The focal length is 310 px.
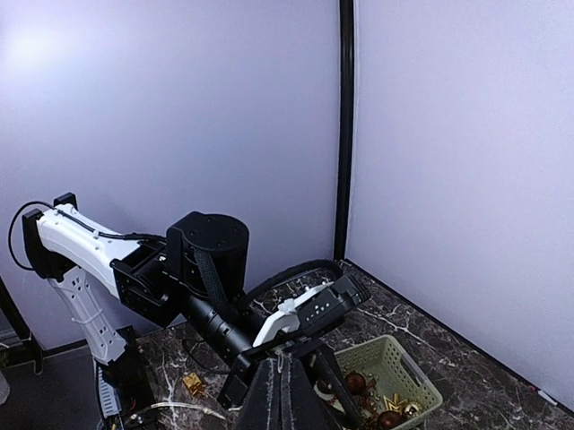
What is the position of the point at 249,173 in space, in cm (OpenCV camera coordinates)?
(-7.4, -10.9, 78.5)

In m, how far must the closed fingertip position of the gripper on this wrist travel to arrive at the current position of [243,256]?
0.161

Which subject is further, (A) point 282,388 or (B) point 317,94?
(B) point 317,94

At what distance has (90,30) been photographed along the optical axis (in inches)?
17.87

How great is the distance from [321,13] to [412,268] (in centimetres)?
76.0

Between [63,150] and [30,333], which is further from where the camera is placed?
[30,333]

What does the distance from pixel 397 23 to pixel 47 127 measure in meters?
0.835

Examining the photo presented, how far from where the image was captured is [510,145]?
19.40 inches

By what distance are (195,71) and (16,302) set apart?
0.705 metres

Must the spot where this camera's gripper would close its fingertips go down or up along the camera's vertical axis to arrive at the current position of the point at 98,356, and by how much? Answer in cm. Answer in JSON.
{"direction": "down", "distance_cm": 21.1}

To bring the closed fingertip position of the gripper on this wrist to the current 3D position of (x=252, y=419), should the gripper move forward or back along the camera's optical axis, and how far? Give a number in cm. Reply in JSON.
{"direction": "back", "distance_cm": 3.4}

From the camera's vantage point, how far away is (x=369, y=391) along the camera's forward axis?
1.823 feet

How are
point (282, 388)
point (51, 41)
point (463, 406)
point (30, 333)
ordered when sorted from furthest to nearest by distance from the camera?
point (30, 333) > point (463, 406) > point (51, 41) > point (282, 388)

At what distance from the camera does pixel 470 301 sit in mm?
656

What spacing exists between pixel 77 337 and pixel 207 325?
66.6 cm

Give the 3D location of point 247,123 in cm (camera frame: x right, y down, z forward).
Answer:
(-7.5, -22.7, 73.0)

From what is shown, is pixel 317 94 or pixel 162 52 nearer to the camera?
pixel 162 52

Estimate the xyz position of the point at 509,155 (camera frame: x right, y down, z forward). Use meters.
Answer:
(0.474, -0.124, 0.499)

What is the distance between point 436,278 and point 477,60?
553 mm

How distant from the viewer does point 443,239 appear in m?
0.702

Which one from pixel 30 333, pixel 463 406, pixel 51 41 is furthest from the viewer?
pixel 30 333

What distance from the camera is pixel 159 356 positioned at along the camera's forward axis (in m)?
0.660

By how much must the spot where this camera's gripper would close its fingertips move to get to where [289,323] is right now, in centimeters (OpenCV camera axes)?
(0.8, 3.1, 13.3)

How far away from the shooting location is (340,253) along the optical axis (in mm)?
1069

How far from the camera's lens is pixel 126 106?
0.559 meters

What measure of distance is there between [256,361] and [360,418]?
0.104 metres

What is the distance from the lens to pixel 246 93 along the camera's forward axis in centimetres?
69.8
